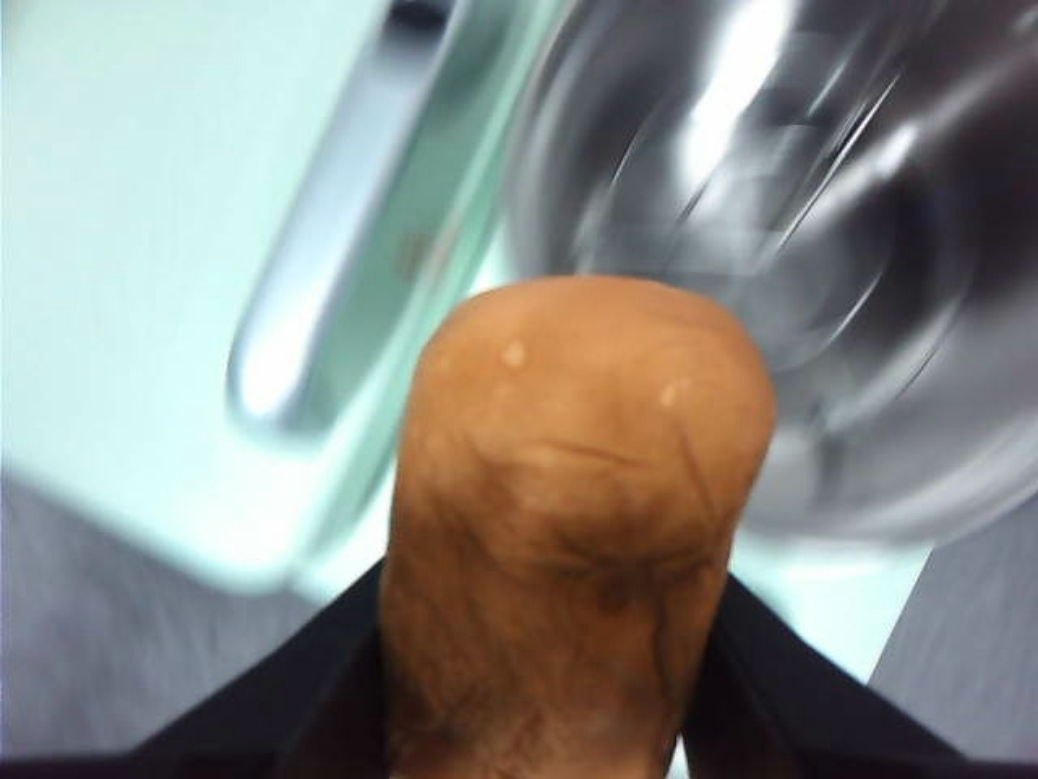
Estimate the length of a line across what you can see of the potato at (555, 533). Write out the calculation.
True span ≈ 3.9 cm
Edges: (393, 512), (728, 557)
Apparent span = √((728 - 393)² + (557 - 512)²) = 338 px
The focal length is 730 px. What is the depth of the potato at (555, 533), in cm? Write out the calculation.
Distance from the camera = focal length × true span / apparent span = 730 × 3.9 / 338 = 8.4 cm
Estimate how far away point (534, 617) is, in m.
0.08
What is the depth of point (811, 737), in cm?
6.8
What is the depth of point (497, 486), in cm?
7.9
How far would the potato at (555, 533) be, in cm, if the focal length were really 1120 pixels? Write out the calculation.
Distance from the camera = focal length × true span / apparent span = 1120 × 3.9 / 338 = 12.9 cm
